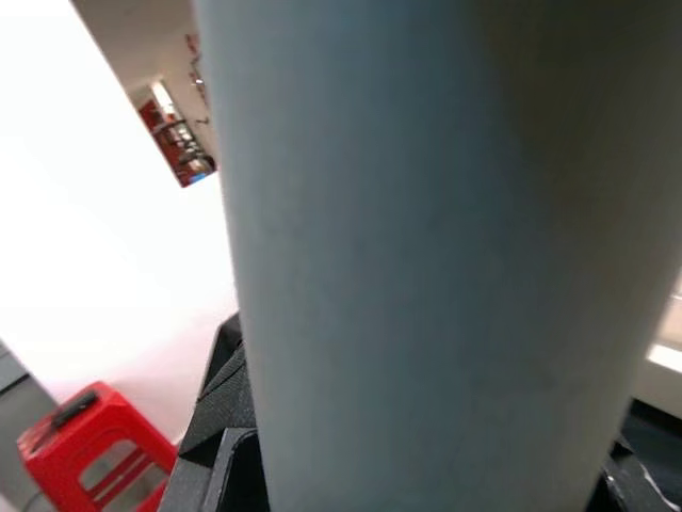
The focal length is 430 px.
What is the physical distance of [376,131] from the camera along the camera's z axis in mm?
40

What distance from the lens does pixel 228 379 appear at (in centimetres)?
7.6

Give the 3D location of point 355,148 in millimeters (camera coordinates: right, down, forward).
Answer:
(2, -10, 41)

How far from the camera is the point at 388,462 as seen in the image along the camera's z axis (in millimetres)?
54

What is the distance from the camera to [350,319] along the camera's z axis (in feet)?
0.156

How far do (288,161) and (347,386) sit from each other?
0.027 meters

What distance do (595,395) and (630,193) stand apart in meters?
0.026

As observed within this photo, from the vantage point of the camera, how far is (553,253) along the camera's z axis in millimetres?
42

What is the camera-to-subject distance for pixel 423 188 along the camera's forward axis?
0.041 metres

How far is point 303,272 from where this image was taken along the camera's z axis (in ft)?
0.158

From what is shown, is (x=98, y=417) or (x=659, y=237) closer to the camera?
(x=659, y=237)

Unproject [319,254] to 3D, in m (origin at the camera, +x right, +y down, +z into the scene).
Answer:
(-0.002, 0.000, 0.046)

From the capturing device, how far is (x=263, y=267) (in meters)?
0.052

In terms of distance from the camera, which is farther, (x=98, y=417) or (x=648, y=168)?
(x=98, y=417)

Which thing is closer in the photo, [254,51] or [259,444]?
[254,51]

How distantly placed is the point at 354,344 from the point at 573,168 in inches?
1.12

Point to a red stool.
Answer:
(91,449)
